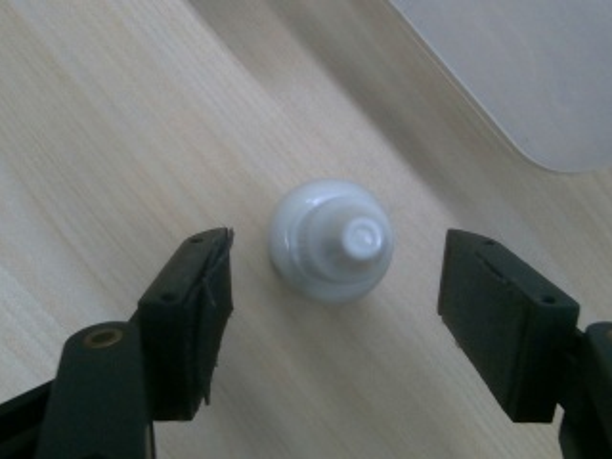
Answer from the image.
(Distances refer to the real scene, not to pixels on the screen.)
- What's the straight distance from the spot at 207,343 over to the spot at 4,385?
- It comes to 4.2 in.
- Estimate the camera's range to the spot at 64,155.
- Somewhere near 5.6 in.
- Given 6 in, is the spot at 593,329 nearer the camera than that? Return a boolean.
- True
